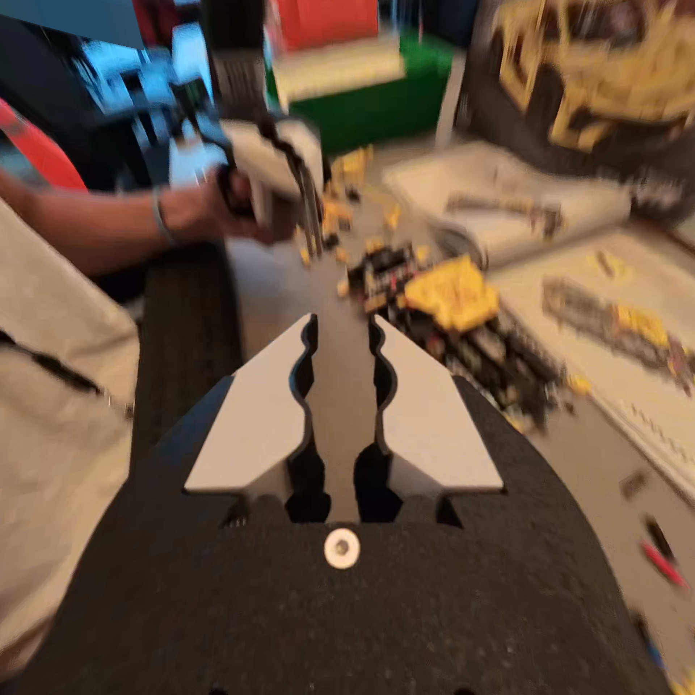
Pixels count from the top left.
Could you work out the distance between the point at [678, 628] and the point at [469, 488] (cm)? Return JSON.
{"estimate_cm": 23.6}
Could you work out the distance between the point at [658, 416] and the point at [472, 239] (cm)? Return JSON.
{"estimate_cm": 22.6}
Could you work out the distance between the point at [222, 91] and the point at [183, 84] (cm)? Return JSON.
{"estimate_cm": 66.6}
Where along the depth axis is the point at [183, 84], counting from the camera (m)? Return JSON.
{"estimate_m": 0.692}
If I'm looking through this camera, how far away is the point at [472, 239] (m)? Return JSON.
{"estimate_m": 0.324}
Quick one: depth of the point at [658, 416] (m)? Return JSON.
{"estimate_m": 0.231}
